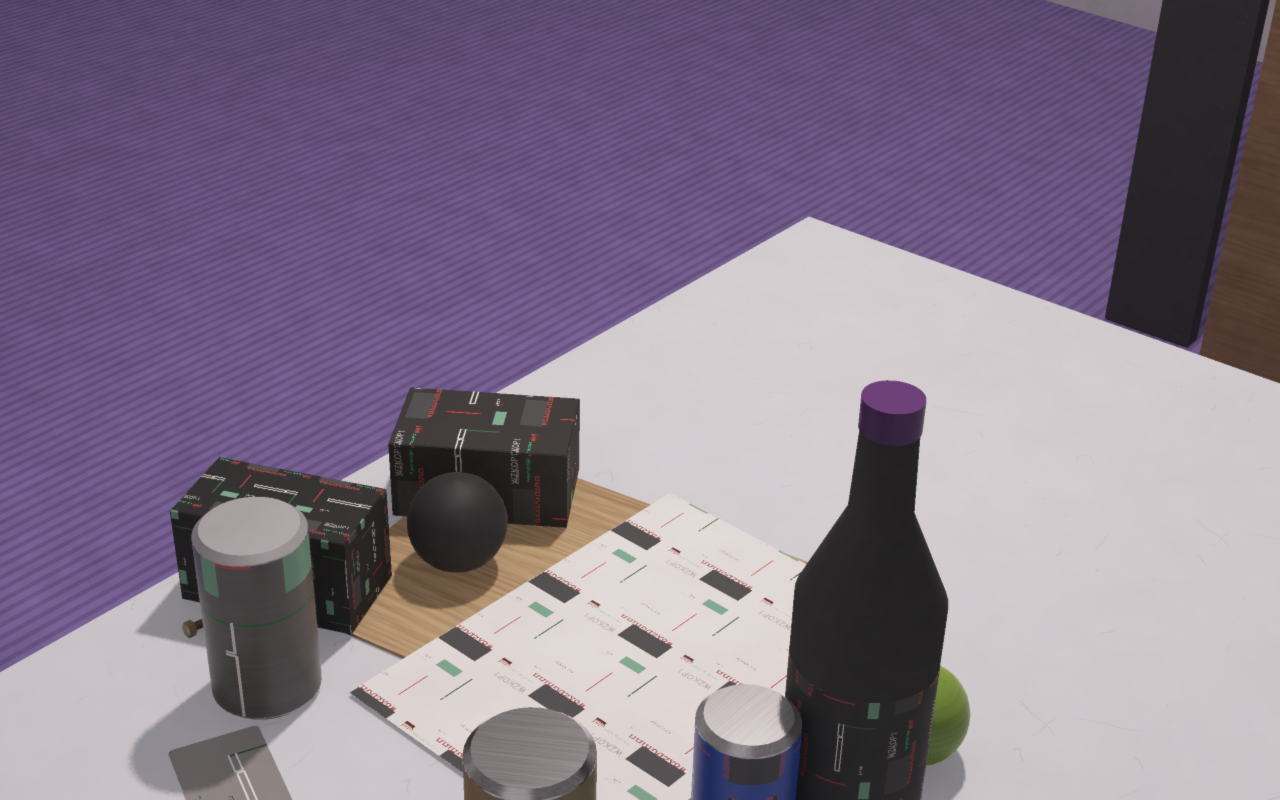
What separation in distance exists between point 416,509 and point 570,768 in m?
0.336

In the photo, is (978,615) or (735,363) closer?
(978,615)

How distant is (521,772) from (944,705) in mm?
278

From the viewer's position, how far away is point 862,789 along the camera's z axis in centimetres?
88.8

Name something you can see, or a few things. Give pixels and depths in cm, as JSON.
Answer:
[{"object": "can", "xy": [258, 607], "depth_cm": 101.0}, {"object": "box", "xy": [490, 449], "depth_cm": 120.0}]

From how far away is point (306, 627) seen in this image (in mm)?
1042

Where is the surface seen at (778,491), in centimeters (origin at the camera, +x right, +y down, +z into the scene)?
(10.0, 6.6, 127.7)

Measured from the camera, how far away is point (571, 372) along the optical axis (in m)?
1.414

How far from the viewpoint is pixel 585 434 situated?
1.336 meters

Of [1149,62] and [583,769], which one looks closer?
[583,769]

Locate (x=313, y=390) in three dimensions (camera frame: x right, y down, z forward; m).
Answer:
(-0.508, -0.015, 2.751)

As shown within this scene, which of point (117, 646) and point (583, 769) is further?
point (117, 646)

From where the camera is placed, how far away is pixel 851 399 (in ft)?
4.555

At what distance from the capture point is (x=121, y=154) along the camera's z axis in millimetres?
3497

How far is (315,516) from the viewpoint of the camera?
3.644ft

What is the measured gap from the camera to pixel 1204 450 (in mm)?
1337

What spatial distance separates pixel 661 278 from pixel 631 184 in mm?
395

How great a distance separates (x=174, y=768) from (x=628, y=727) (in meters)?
0.265
